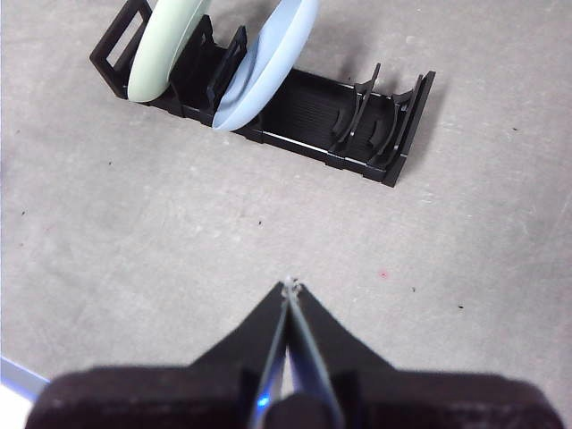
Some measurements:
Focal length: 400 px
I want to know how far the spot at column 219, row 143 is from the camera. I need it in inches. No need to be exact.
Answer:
roughly 21 in
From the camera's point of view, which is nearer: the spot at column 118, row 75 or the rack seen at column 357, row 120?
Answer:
the rack seen at column 357, row 120
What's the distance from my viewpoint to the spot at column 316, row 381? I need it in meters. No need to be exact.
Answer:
roughly 0.08 m
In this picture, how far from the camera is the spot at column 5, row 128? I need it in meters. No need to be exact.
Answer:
roughly 0.55 m
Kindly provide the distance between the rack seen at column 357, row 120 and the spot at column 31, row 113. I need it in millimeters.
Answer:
roughly 446 mm
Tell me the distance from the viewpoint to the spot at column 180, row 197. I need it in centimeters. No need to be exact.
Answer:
roughly 51 cm
